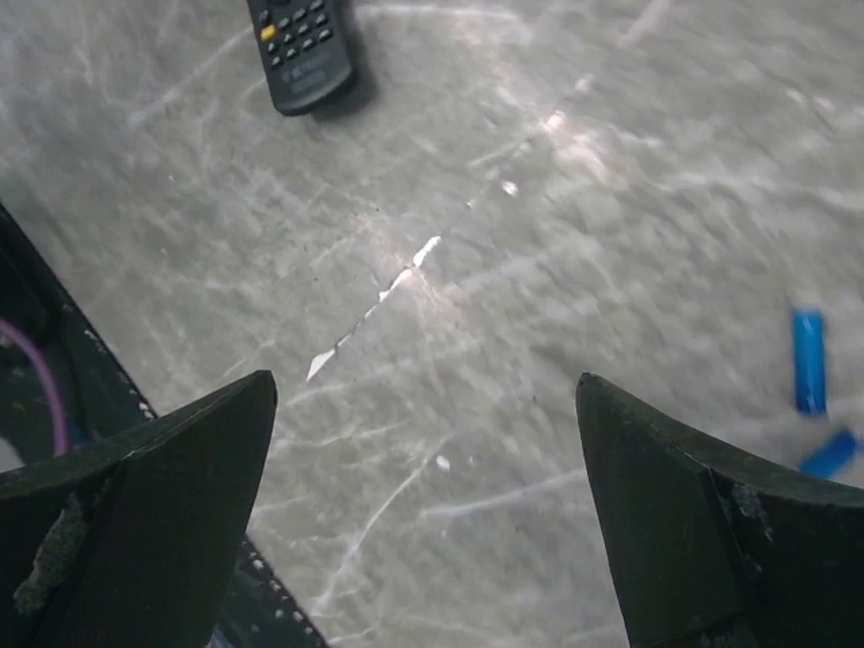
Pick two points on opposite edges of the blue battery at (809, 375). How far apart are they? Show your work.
True size: about 4.4 cm
Edges: (807, 306), (811, 414)
Apparent size = sqrt((811 - 807)^2 + (414 - 306)^2) = 108 px
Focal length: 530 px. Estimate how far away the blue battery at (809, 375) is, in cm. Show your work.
Depth = focal length * true size / apparent size = 530 * 4.4 / 108 = 21.6 cm
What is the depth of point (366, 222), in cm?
28.0
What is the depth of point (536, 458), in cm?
26.0
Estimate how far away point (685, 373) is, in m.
0.235
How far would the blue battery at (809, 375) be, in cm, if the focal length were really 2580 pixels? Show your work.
Depth = focal length * true size / apparent size = 2580 * 4.4 / 108 = 105.1 cm
